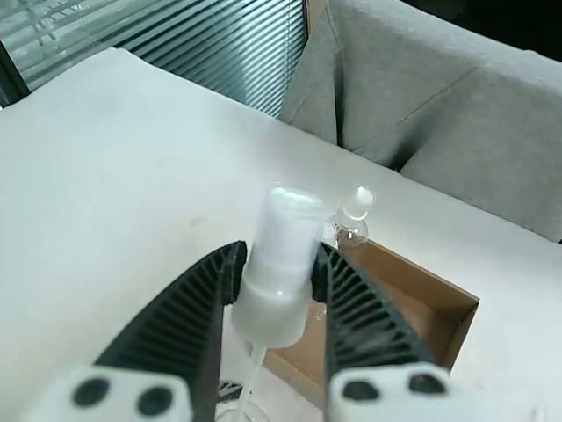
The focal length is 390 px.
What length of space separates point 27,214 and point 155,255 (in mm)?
196

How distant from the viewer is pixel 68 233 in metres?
0.507

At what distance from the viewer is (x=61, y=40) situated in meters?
0.775

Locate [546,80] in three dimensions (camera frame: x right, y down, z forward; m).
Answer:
(0.256, -0.130, 0.394)

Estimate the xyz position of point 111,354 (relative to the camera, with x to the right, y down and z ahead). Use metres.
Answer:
(-0.039, 0.031, 0.086)

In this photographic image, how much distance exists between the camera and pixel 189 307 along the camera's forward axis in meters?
0.103

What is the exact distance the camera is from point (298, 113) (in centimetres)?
65.2

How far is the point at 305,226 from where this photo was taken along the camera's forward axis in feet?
0.422

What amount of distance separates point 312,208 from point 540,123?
0.402m

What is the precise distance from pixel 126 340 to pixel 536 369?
0.443 meters

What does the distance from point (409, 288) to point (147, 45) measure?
86.2 centimetres

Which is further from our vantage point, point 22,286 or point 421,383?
point 22,286

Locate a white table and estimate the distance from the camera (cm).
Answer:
[132,158], 61.3 cm

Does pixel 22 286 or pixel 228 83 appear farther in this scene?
pixel 228 83

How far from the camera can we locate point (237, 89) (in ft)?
4.439

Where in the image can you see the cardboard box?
(439,309)

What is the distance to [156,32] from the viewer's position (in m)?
0.974

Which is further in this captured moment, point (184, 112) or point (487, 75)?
point (184, 112)

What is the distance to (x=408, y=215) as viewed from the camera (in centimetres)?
54.9
